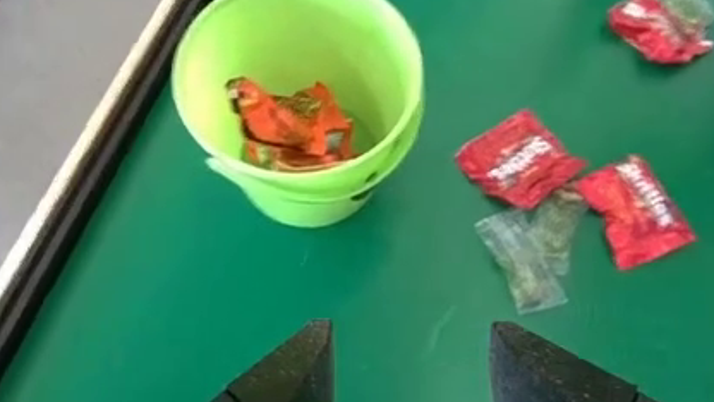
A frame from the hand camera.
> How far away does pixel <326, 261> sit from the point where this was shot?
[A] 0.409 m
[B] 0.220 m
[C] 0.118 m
A
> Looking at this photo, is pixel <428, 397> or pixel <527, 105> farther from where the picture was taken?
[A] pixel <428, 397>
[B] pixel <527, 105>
B
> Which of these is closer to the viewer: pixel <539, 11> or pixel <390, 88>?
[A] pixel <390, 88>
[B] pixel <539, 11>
A
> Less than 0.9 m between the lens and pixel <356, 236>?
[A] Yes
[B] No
A
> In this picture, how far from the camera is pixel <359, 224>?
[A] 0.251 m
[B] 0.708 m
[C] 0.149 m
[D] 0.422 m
D
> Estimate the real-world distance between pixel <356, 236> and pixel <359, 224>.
0.010 m
